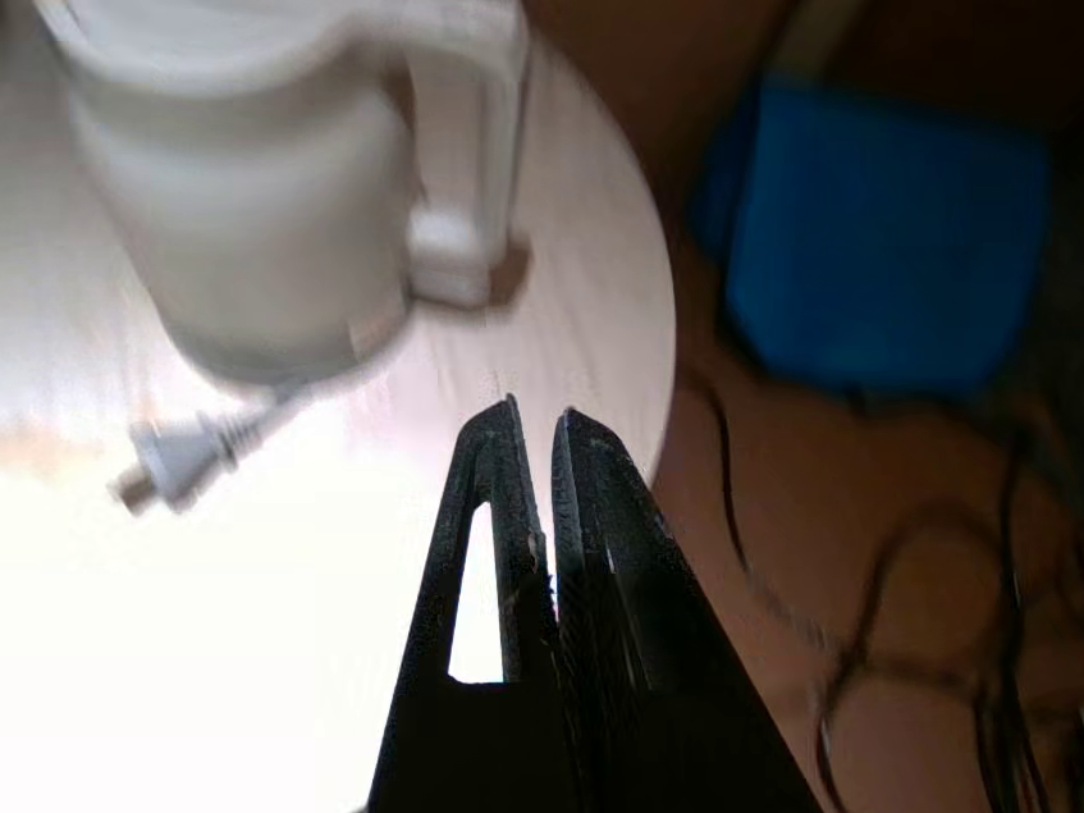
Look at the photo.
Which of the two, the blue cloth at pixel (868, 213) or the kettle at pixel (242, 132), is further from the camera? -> the blue cloth
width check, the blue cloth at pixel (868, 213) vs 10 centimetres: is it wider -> yes
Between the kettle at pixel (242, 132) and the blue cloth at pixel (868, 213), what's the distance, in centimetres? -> 58.4 centimetres
